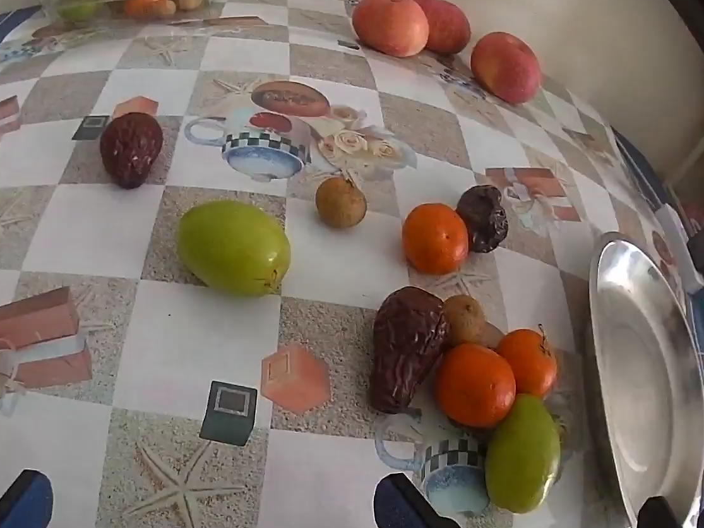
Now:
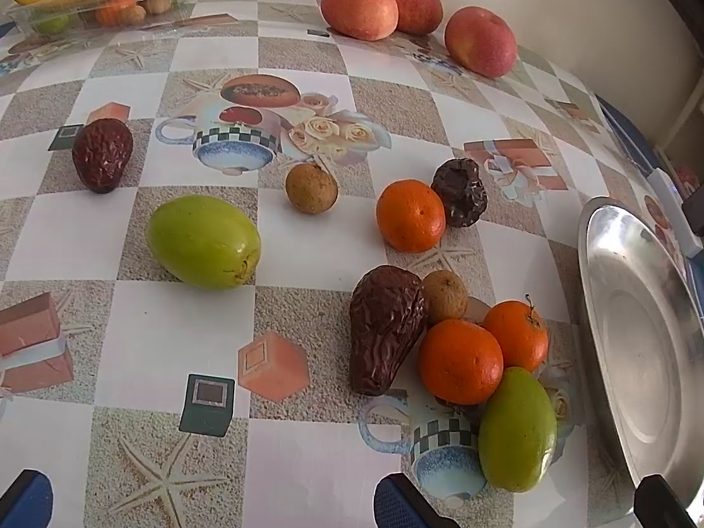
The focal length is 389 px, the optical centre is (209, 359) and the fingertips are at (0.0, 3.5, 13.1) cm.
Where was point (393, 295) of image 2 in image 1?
[418, 317]
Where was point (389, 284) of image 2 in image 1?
[415, 306]
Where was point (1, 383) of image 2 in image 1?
[14, 376]
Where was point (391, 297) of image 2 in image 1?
[416, 319]
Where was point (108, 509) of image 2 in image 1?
[122, 512]
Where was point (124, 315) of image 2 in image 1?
[146, 316]
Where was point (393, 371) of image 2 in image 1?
[412, 391]
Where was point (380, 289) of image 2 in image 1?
[406, 310]
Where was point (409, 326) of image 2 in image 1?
[431, 349]
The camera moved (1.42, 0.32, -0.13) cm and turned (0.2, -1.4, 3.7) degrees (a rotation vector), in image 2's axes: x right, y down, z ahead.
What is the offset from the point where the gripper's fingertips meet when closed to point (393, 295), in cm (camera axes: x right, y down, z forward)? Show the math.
In image 1: (418, 317)
Lens distortion: too large to triangulate
Depth ≈ 14.1 cm
Right of the camera ≈ 7.3 cm
Down from the camera ≈ -2.5 cm
From the fingertips = (right, down, depth) - fingertips = (7.3, -2.5, 14.1) - (0.0, 3.5, 13.1) = (7.3, -6.0, 1.0) cm
Would the fingertips close on that exact spot? no
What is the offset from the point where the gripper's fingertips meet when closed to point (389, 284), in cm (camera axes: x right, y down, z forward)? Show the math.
In image 1: (415, 306)
Lens distortion: too large to triangulate
Depth ≈ 14.3 cm
Right of the camera ≈ 7.3 cm
Down from the camera ≈ -3.0 cm
From the fingertips = (right, down, depth) - fingertips = (7.3, -3.0, 14.3) - (0.0, 3.5, 13.1) = (7.3, -6.5, 1.2) cm
Would the fingertips close on that exact spot? no
